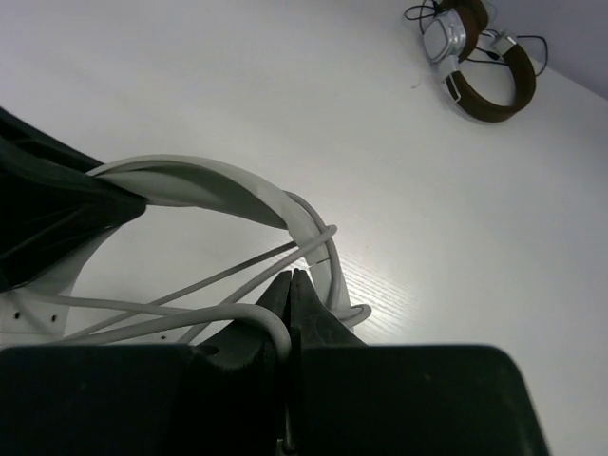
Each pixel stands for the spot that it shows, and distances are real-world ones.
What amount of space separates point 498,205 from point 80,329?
50.8cm

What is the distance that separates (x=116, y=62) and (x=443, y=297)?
0.483 m

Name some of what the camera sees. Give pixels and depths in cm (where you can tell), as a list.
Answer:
- thin light-grey cable (242, 312)
- headband (209, 182): 18.9 cm

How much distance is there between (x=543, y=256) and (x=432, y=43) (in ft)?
1.097

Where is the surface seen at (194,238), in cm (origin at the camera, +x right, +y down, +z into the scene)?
(-11.9, 0.9, 40.0)

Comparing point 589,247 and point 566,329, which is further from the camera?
point 589,247

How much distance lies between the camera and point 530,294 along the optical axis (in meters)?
0.462

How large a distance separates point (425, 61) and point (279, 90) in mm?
238

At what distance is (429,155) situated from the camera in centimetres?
50.4

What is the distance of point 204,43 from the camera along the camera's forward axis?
1.605 ft

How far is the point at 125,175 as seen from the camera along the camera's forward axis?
0.634 ft

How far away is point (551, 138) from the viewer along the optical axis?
0.563 metres

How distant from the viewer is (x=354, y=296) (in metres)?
0.415

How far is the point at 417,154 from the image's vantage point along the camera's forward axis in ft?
1.640

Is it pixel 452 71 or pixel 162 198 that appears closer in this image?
pixel 162 198

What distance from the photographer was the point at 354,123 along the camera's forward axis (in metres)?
0.496

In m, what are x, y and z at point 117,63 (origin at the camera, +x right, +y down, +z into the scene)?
(-0.230, -0.204, 0.452)
